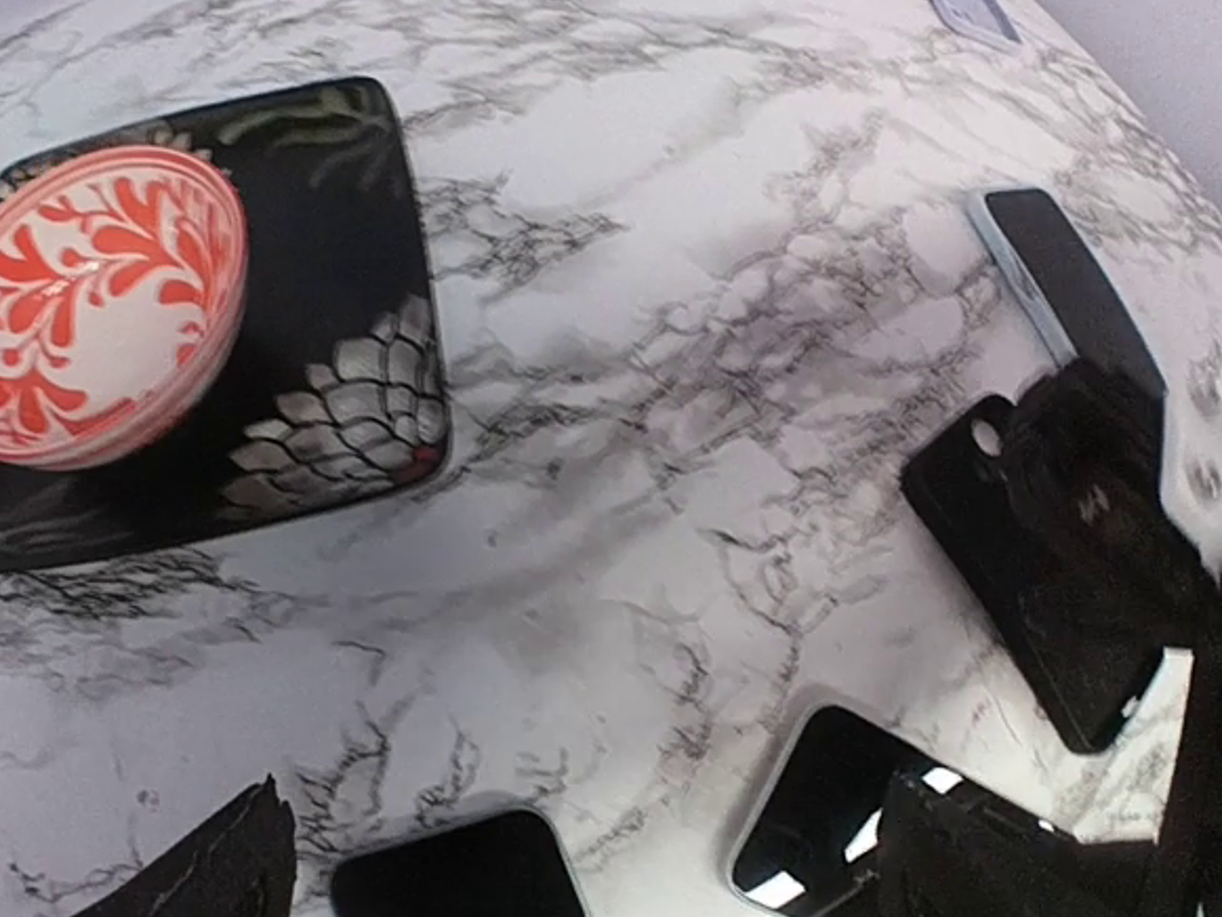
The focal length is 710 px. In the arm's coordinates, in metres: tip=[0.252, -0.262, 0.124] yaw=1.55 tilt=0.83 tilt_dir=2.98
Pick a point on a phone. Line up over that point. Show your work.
Phone: at (482, 884)
Where the gripper would land: (526, 783)
Error right in the image ≈ -0.013 m
Error up in the image ≈ -0.030 m
Image right, in the arm's axes = (cos(yaw), sin(yaw)) = (cos(1.55), sin(1.55)) = (0.021, 1.000)
Image up, in the arm's axes = (-sin(yaw), cos(yaw)) = (-1.000, 0.021)
Move = error right × image right + error up × image up = -0.013 × (0.021, 1.000) + (-0.030) × (-1.000, 0.021) = (0.030, -0.014) m
Goal = tip + move = (0.252, -0.262) + (0.030, -0.014) = (0.282, -0.276) m
Length of the move = √(0.030² + (-0.014)²) = 0.033 m
Lined up before the move (within 0.02 m)? 0.033 ≥ 0.02, so no
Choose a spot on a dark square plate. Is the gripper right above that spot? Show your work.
Dark square plate: at (322, 415)
Where the gripper would land: (526, 783)
Error right in the image ≈ -0.069 m
Error up in the image ≈ 0.114 m
Image right, in the arm's axes = (cos(yaw), sin(yaw)) = (cos(1.55), sin(1.55)) = (0.021, 1.000)
Image up, in the arm's axes = (-sin(yaw), cos(yaw)) = (-1.000, 0.021)
Move = error right × image right + error up × image up = -0.069 × (0.021, 1.000) + 0.114 × (-1.000, 0.021) = (-0.115, -0.067) m
Goal = tip + move = (0.252, -0.262) + (-0.115, -0.067) = (0.137, -0.329) m
Length of the move = √((-0.115)² + (-0.067)²) = 0.133 m
Lined up (within 0.02 m)? 0.133 ≥ 0.02, so no
